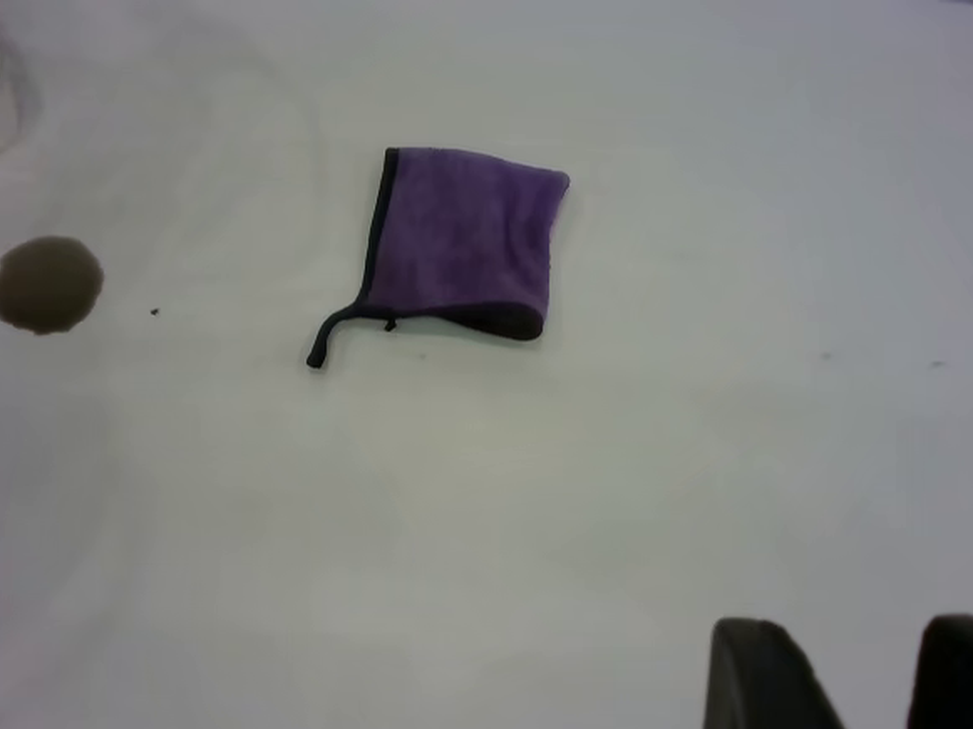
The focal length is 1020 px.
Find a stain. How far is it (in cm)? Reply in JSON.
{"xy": [47, 280], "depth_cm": 57.4}
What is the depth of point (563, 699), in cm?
46.9
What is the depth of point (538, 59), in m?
0.667
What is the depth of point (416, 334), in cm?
56.2
